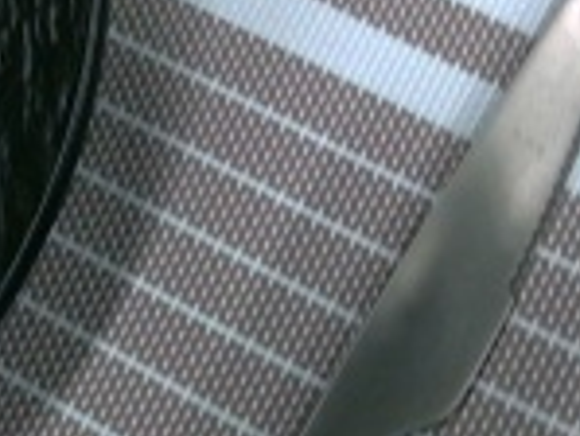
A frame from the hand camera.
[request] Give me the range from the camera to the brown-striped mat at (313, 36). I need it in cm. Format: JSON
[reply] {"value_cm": 15.7}
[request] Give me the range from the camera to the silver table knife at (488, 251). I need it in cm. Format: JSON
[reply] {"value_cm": 15.0}
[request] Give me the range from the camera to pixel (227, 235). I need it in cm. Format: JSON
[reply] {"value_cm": 15.5}
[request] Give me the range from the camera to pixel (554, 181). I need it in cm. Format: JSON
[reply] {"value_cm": 15.0}
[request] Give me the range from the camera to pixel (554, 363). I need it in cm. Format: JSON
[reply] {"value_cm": 14.9}
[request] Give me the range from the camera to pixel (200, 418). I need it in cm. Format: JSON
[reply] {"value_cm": 15.3}
